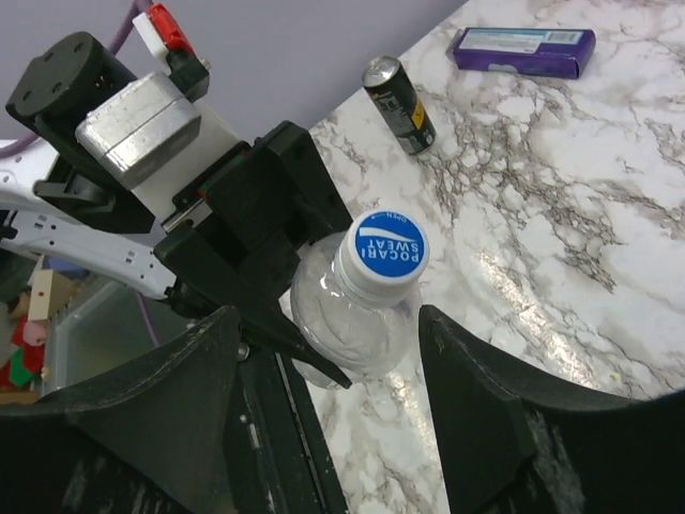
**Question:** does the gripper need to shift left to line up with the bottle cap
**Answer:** No

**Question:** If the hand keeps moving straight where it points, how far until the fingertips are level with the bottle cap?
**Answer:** 0.5in

